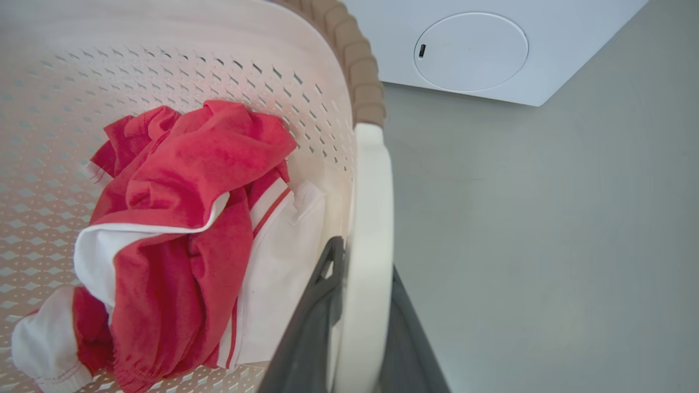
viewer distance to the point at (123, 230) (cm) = 13.0
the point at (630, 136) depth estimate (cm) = 18.8
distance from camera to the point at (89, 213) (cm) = 21.9
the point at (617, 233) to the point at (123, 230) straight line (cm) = 30.5
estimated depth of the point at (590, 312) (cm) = 17.9
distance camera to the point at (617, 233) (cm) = 18.2
